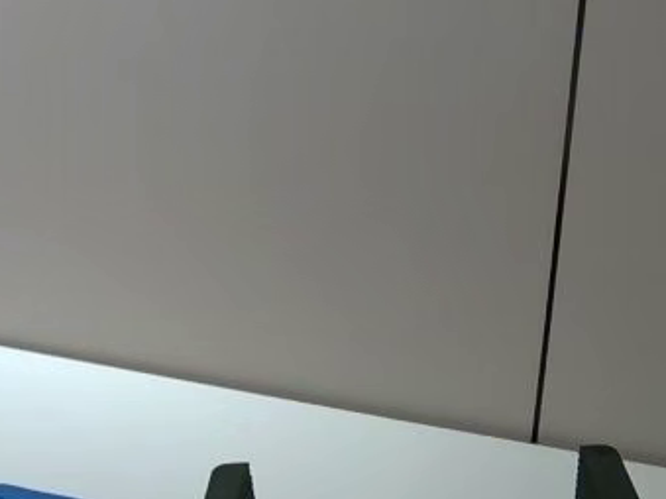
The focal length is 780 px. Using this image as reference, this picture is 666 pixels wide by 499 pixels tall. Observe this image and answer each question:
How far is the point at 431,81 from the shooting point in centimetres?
50.6

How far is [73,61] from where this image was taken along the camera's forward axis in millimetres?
603

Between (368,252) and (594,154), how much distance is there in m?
0.175

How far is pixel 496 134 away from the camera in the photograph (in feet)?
1.647

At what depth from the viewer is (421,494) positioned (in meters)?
0.512

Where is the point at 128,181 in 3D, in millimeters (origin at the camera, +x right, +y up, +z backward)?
(-159, 53, -623)

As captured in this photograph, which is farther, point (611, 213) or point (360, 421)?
point (360, 421)

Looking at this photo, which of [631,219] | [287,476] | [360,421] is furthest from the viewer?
[360,421]

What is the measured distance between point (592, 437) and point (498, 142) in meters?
0.228

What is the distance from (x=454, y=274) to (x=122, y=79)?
28.5 cm

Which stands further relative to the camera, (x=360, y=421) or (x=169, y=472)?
(x=360, y=421)

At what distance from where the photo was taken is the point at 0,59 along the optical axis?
62.5 cm

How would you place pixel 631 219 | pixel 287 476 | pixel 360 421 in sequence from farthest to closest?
pixel 360 421 → pixel 287 476 → pixel 631 219

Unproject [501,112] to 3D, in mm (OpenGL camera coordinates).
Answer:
(109, 88, -496)

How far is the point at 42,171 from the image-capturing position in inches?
25.65

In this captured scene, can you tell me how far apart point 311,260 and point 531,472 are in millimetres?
222

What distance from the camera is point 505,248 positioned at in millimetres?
526

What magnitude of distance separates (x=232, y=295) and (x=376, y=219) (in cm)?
14.3

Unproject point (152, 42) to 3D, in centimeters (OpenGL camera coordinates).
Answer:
(-12.9, 14.9, -57.2)

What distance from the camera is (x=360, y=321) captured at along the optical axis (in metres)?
0.590

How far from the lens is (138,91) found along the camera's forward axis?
59.1 cm

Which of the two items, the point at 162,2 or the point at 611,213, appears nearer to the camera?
the point at 611,213

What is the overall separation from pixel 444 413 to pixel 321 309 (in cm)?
12.5
